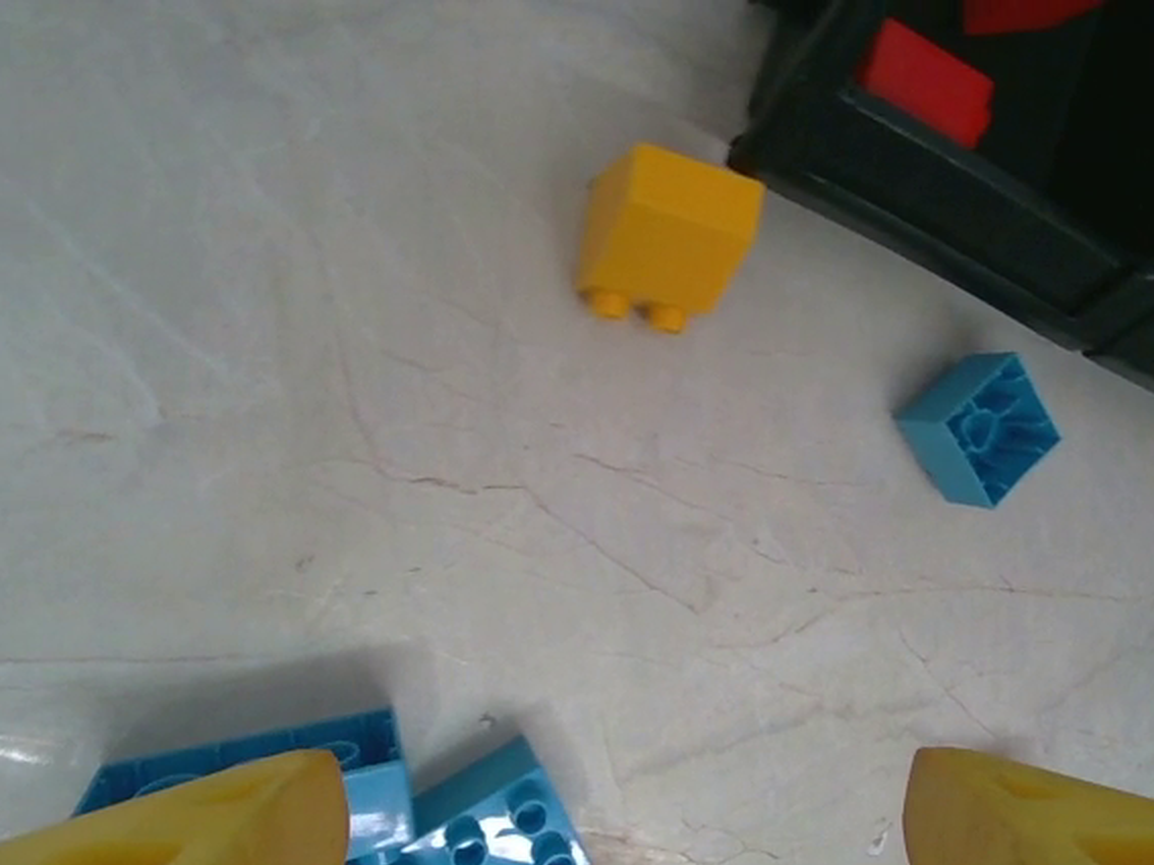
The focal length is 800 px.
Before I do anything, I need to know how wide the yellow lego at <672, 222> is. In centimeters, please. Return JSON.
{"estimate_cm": 3.8}

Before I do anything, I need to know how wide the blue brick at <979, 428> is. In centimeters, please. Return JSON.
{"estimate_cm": 3.7}

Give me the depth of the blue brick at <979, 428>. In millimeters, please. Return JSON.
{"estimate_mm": 235}

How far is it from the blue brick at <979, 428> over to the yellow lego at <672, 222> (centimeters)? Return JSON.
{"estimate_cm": 11.9}

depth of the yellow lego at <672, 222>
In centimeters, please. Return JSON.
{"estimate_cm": 17.5}

